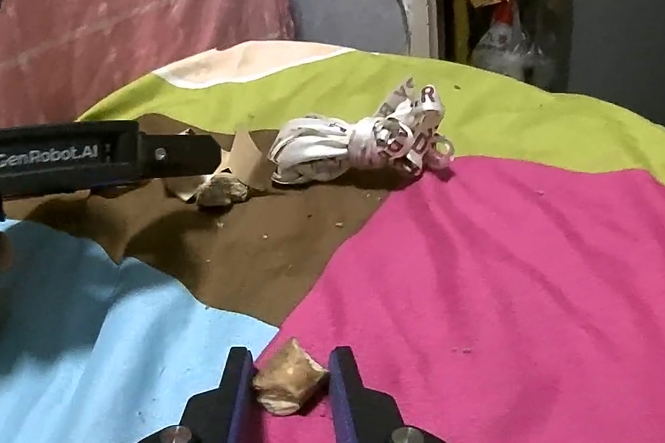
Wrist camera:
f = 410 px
Would the part of the multicoloured cloth at pixel 520,289 survive a crop that discards the left half of the image? -> yes
Is the part of the multicoloured cloth at pixel 520,289 lost if only the right half of the frame is kept? -> no
